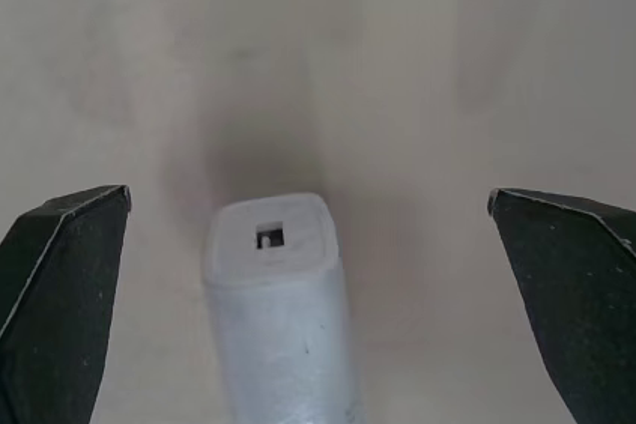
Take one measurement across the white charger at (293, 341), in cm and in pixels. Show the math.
Physical span ≈ 2.3 cm
Endpoints: (218, 356), (349, 331)
Span in the image = sqrt((349 - 218)^2 + (356 - 331)^2) = 133 px
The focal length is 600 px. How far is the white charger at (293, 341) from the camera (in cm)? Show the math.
Distance = focal length * physical span / span in the image = 600 * 2.3 / 133 = 10.4 cm
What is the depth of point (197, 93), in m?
0.117
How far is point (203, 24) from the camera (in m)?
0.113
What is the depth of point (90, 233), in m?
0.085
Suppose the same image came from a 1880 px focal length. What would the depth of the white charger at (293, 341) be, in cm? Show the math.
Distance = focal length * physical span / span in the image = 1880 * 2.3 / 133 = 32.5 cm
